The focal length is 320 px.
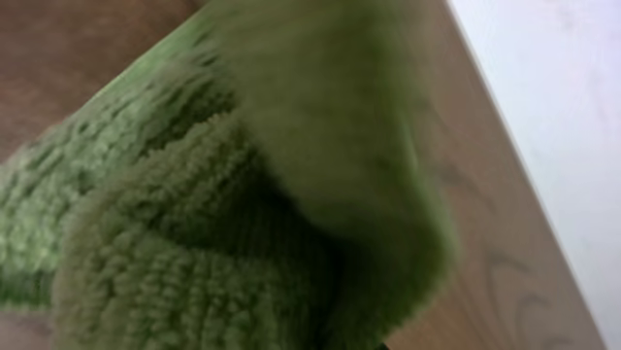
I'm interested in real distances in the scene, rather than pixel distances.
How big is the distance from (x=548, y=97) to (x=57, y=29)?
31.8 centimetres

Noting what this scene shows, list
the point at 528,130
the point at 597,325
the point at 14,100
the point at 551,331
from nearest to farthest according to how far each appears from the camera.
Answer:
the point at 14,100
the point at 528,130
the point at 551,331
the point at 597,325

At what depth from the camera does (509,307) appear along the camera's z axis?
30.0 centimetres

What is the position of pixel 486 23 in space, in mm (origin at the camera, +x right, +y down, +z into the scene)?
(128, -112, 231)

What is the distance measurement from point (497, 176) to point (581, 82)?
0.303 feet

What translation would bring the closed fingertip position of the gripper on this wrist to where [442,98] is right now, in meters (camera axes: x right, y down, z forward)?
(0.090, -0.086, 0.120)

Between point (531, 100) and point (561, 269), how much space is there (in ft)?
0.805

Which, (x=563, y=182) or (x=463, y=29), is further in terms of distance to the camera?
(x=563, y=182)

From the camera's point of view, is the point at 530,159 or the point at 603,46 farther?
the point at 530,159

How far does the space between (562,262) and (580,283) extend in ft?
0.359

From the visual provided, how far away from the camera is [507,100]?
0.265 metres

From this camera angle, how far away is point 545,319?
0.360 meters

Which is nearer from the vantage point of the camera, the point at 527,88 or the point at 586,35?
the point at 586,35

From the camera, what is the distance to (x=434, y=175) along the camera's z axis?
0.702 ft

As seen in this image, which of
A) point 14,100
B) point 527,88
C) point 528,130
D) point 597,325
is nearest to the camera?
point 14,100

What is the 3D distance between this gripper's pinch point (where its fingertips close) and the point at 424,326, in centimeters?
16.2

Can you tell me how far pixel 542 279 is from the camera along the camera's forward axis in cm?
34.7

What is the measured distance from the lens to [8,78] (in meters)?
0.091

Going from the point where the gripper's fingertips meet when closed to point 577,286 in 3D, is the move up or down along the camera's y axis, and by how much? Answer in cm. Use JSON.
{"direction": "down", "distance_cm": 11.7}

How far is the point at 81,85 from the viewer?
100mm

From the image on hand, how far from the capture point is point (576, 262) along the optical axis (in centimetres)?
41.5

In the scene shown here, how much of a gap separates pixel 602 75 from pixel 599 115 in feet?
0.133

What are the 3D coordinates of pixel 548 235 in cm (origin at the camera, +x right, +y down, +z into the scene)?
(26.4, 6.8, 34.9)

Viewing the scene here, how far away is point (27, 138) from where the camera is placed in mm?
93

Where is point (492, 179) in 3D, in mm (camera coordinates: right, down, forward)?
(151, 3, 264)

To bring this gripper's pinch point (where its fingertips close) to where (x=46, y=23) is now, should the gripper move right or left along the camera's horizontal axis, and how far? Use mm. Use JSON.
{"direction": "left", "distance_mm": 80}

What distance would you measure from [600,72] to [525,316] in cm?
24.0
